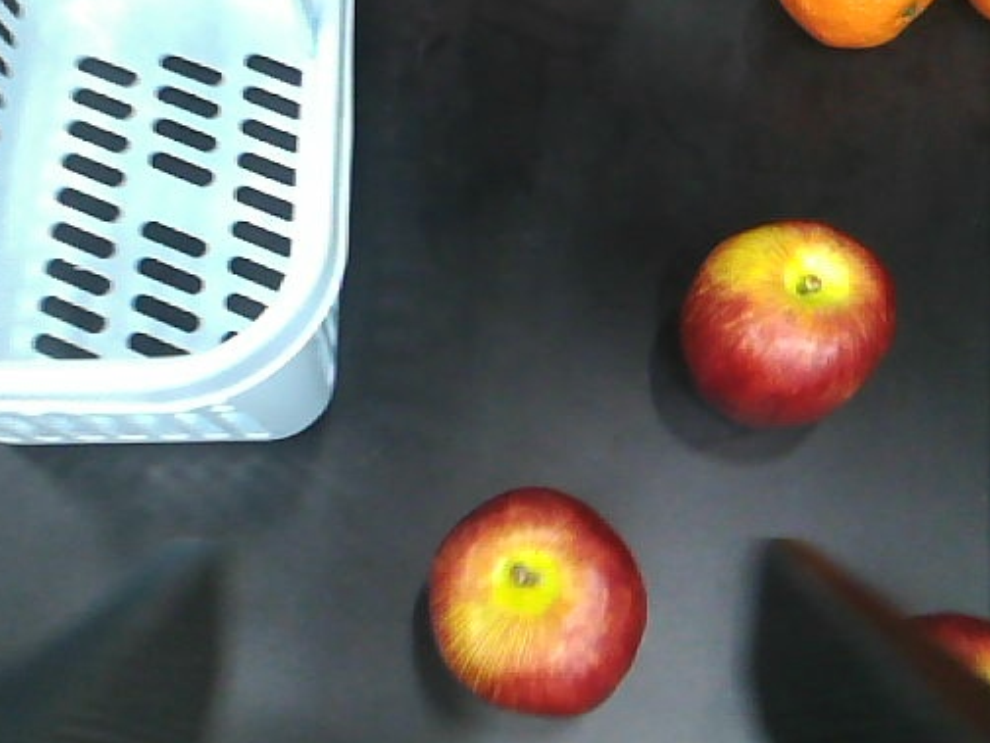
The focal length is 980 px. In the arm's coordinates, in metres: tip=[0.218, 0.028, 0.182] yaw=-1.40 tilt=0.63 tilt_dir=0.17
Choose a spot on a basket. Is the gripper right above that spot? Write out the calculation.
Basket: pixel (106, 114)
Where the gripper would land: (466, 630)
Error right in the picture ≈ -0.171 m
Error up in the picture ≈ 0.233 m
Picture right, in the arm's axes = (cos(yaw), sin(yaw)) = (cos(-1.40), sin(-1.40)) = (0.170, -0.985)
Picture up, in the arm's axes = (-sin(yaw), cos(yaw)) = (0.985, 0.170)
Move = error right · picture right + error up · picture up = -0.171 · (0.170, -0.985) + 0.233 · (0.985, 0.170) = (0.200, 0.208) m
Goal = tip + move = (0.218, 0.028) + (0.200, 0.208) = (0.418, 0.236) m
Length of the move = √(0.200² + 0.208²) = 0.289 m
Lined up (within 0.02 m)? 0.289 ≥ 0.02, so no
